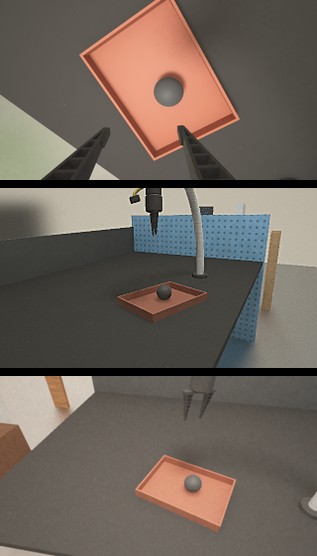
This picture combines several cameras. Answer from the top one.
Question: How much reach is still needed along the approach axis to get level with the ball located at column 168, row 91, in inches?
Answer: 8.4 inches

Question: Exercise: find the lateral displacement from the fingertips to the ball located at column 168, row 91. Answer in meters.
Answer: 0.037 meters to the right

